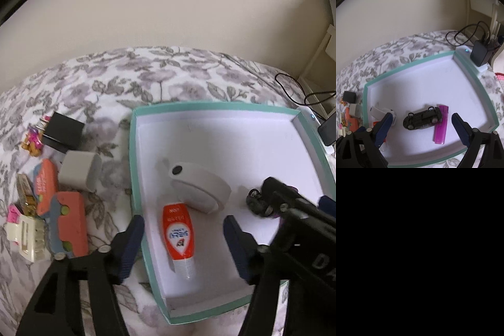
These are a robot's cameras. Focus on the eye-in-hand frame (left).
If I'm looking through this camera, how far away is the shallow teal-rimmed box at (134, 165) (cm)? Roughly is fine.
15 centimetres

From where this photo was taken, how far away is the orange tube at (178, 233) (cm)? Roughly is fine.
13 centimetres

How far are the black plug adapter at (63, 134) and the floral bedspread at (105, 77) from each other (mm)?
164 millimetres

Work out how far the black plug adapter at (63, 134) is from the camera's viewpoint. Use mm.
159 millimetres

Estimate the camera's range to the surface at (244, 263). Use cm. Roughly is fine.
6 centimetres

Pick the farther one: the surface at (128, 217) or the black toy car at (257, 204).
the surface at (128, 217)

